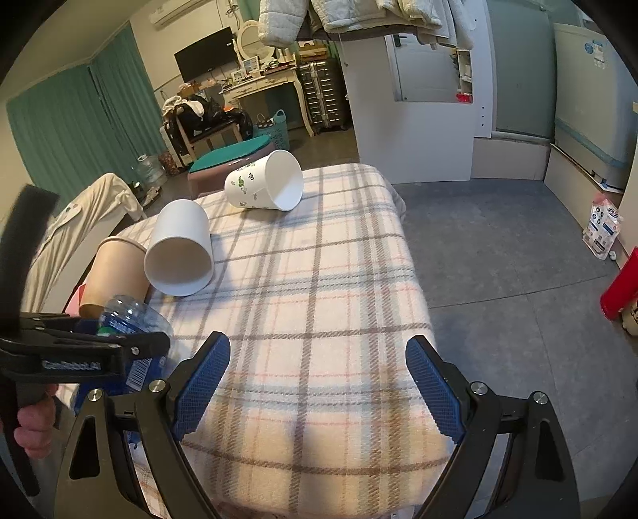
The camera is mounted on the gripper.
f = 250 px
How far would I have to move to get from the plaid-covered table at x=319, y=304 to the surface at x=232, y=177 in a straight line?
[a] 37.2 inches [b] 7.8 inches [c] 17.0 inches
[b]
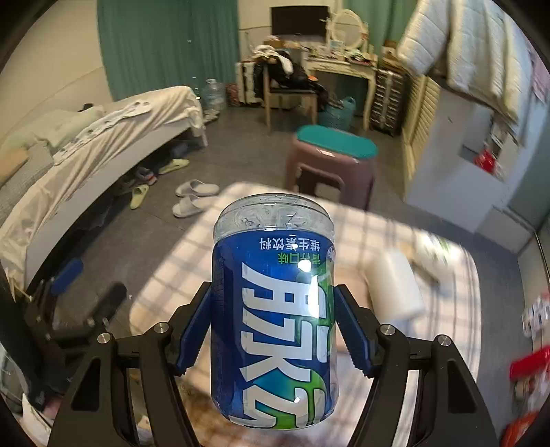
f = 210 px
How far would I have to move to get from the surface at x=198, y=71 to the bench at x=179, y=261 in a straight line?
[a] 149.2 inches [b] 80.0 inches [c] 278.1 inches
[a]
